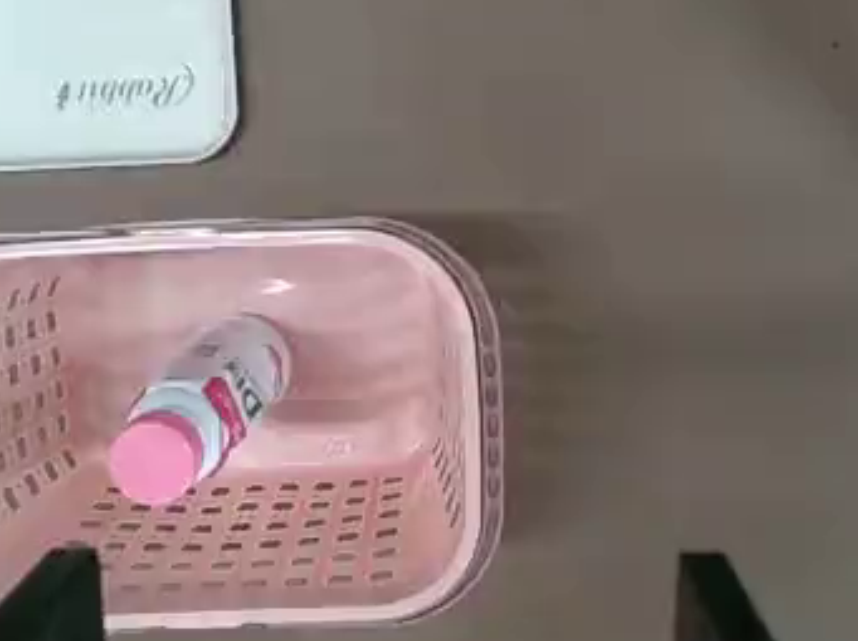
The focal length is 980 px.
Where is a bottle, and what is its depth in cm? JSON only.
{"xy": [217, 388], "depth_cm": 48.3}
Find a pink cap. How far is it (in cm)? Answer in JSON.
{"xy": [154, 461], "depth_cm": 43.2}
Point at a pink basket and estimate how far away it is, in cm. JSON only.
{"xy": [16, 348], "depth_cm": 56.4}
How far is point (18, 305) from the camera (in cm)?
56.1
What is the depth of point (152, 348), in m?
0.630
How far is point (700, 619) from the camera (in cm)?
12.2
